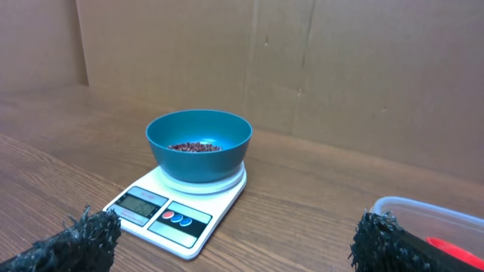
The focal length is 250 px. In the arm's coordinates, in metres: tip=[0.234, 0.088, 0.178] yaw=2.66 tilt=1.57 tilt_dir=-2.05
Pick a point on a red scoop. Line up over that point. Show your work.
Red scoop: pixel (461, 252)
Where the gripper would land: below the image
Error right in the image: about 0.267 m
Error up in the image: about 0.130 m
Image right, in the arm's axes = (cos(yaw), sin(yaw)) = (cos(2.66), sin(2.66)) = (-0.886, 0.463)
Image up, in the arm's axes = (-sin(yaw), cos(yaw)) = (-0.463, -0.886)
Move = error right * image right + error up * image up = 0.267 * (-0.886, 0.463) + 0.130 * (-0.463, -0.886) = (-0.297, 0.008) m
New position = tip + move = (0.234, 0.088) + (-0.297, 0.008) = (-0.063, 0.096) m
Distance to move = sqrt((-0.297)^2 + 0.008^2) = 0.297 m
Already lined up (within 0.02 m)? 0.297 >= 0.02, so no
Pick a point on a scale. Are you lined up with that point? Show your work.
Scale: pixel (170, 210)
Where the gripper would land: below the image
Error right in the image: about -0.085 m
Error up in the image: about 0.190 m
Image right, in the arm's axes = (cos(yaw), sin(yaw)) = (cos(2.66), sin(2.66)) = (-0.886, 0.463)
Image up, in the arm's axes = (-sin(yaw), cos(yaw)) = (-0.463, -0.886)
Move = error right * image right + error up * image up = -0.085 * (-0.886, 0.463) + 0.190 * (-0.463, -0.886) = (-0.013, -0.208) m
New position = tip + move = (0.234, 0.088) + (-0.013, -0.208) = (0.221, -0.120) m
Distance to move = sqrt((-0.013)^2 + (-0.208)^2) = 0.208 m
Lined up (within 0.02 m)? 0.208 >= 0.02, so no
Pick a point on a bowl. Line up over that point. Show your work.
Bowl: pixel (212, 127)
Where the gripper would land: below the image
Error right in the image: about -0.047 m
Error up in the image: about 0.364 m
Image right, in the arm's axes = (cos(yaw), sin(yaw)) = (cos(2.66), sin(2.66)) = (-0.886, 0.463)
Image up, in the arm's axes = (-sin(yaw), cos(yaw)) = (-0.463, -0.886)
Move = error right * image right + error up * image up = -0.047 * (-0.886, 0.463) + 0.364 * (-0.463, -0.886) = (-0.127, -0.344) m
New position = tip + move = (0.234, 0.088) + (-0.127, -0.344) = (0.107, -0.256) m
Distance to move = sqrt((-0.127)^2 + (-0.344)^2) = 0.367 m
Already lined up (within 0.02 m)? 0.367 >= 0.02, so no
